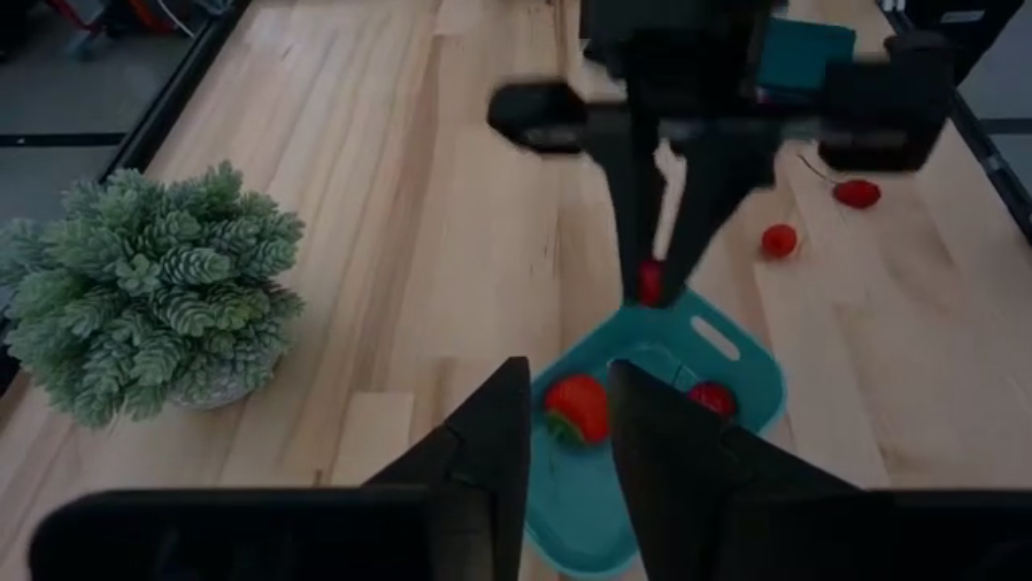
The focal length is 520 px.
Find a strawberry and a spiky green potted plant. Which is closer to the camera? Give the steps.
Strawberry: at (574, 397), depth ≈ 29.6 cm
Spiky green potted plant: at (152, 309), depth ≈ 25.4 cm
Depths: 25.4 < 29.6
Closer to the camera: spiky green potted plant
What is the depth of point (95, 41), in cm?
259.3
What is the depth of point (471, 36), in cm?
57.2
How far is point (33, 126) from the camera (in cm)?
225.1
